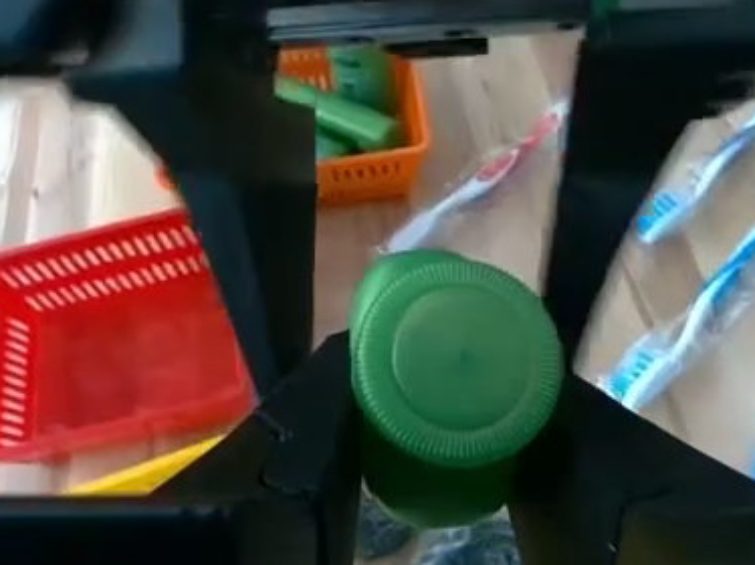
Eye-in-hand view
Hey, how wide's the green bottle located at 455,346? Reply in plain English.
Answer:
The green bottle located at 455,346 has a width of 2.4 cm.
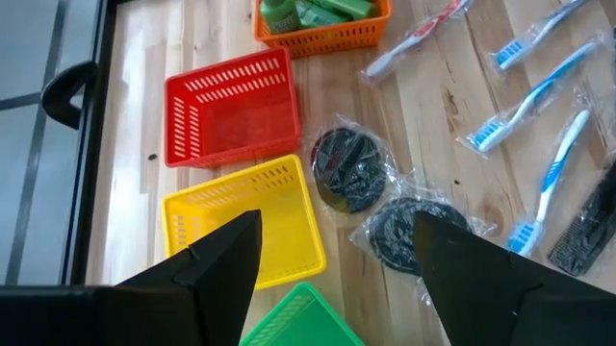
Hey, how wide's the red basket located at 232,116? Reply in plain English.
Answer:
The red basket located at 232,116 has a width of 15.3 cm.
